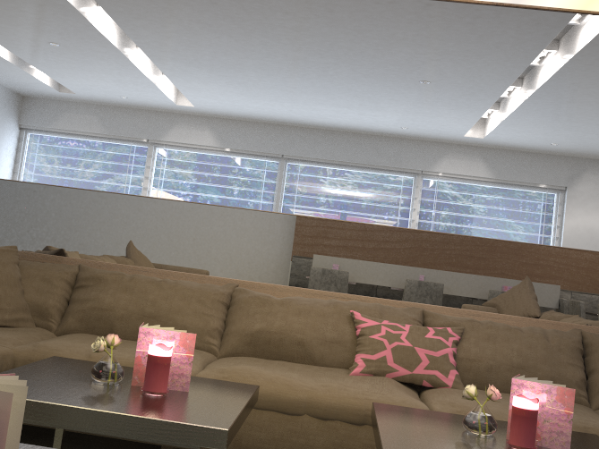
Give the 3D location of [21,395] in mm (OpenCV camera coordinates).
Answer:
(-414, 255, 1182)

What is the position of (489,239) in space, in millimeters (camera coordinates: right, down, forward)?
(832, 63, 3513)

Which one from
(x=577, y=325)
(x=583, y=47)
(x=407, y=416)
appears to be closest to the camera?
(x=407, y=416)

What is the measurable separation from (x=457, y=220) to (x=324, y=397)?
769 cm

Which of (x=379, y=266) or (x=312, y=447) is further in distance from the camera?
(x=379, y=266)

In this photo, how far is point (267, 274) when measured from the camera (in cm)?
356

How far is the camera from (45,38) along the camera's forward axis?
23.0 ft

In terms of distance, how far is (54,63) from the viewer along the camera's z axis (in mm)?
8015

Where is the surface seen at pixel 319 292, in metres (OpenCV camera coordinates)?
(0.09, 0.30, 3.54)

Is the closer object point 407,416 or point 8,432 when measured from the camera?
point 8,432

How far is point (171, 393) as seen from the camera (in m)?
2.14

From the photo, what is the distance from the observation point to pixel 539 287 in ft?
11.5

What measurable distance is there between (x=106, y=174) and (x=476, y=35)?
6237 millimetres

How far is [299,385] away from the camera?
2.73m

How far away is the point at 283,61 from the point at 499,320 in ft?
12.9

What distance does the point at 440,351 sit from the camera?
121 inches

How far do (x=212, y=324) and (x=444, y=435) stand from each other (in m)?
1.37

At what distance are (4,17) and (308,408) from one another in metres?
5.09

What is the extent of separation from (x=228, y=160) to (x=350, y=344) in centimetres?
735

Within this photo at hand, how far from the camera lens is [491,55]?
19.3 ft

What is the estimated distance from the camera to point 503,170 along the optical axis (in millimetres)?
9939

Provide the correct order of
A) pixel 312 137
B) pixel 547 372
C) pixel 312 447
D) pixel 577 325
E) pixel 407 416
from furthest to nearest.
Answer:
1. pixel 312 137
2. pixel 577 325
3. pixel 547 372
4. pixel 312 447
5. pixel 407 416
